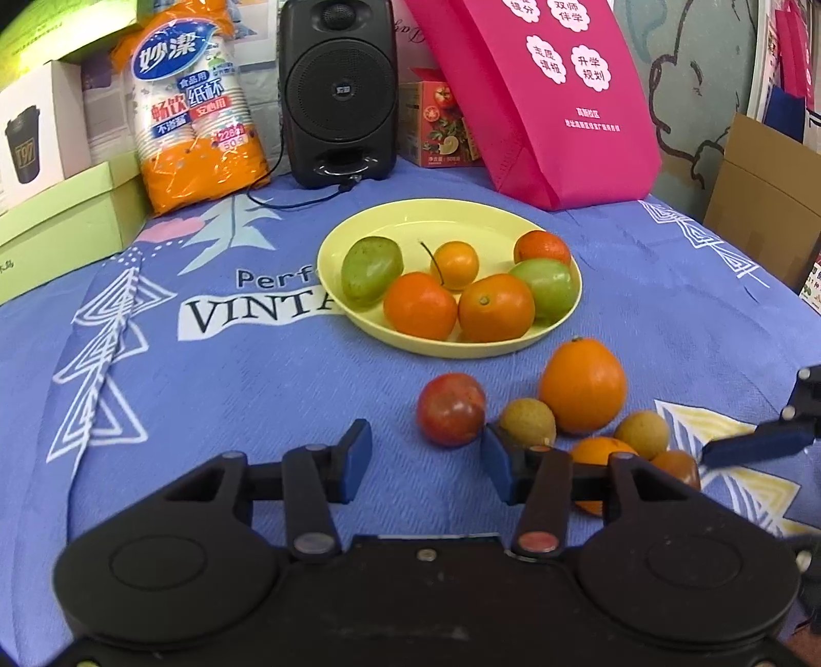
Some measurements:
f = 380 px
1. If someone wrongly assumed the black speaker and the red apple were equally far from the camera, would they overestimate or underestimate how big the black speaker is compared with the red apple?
Underestimate
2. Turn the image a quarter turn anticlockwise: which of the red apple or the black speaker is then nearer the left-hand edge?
The black speaker
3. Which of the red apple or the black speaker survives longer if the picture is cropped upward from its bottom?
The black speaker
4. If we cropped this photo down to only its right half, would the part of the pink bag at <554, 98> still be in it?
Yes
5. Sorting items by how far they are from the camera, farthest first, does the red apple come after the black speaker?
Yes
